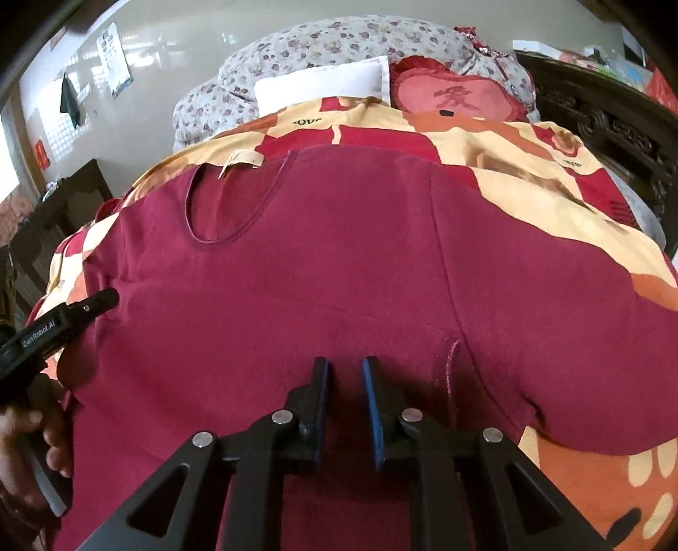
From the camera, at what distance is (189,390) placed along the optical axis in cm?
11.4

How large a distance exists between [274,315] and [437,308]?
7.9cm

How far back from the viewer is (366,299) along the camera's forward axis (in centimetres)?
12.1

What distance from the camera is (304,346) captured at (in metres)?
0.119

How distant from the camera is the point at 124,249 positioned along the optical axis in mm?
201

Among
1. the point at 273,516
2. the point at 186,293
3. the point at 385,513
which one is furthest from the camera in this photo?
the point at 186,293

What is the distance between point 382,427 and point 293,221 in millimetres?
124

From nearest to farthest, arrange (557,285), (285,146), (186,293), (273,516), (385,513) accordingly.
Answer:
(273,516) < (385,513) < (557,285) < (186,293) < (285,146)

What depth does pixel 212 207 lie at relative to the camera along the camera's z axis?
7.18 inches

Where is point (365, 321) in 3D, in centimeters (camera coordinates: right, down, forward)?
(1.1, 1.0, 11.7)

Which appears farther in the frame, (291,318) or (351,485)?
(291,318)

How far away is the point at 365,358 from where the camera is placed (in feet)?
0.360

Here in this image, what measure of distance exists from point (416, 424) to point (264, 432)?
4.6 cm

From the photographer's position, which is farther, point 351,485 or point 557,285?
point 557,285

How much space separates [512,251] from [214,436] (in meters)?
0.165

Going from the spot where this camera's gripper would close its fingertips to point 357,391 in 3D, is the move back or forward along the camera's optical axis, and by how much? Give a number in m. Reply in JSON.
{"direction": "back", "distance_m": 0.024}

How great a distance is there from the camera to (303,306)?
0.128 metres

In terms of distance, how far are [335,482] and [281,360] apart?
0.197 ft

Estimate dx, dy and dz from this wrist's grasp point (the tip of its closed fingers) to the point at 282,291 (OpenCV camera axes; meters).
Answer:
(-0.032, -0.041, 0.006)

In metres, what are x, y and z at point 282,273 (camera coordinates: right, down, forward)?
(-0.032, -0.015, 0.140)

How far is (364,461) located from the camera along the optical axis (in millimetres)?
91

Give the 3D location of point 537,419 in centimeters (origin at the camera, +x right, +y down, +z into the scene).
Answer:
(9.6, 5.9, 9.1)

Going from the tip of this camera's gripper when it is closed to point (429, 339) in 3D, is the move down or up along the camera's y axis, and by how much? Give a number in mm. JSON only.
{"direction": "up", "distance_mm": 20}

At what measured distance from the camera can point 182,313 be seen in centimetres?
14.0

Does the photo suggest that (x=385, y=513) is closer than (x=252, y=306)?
Yes

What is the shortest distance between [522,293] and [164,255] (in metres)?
0.254

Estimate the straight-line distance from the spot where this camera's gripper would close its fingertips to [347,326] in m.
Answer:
0.027
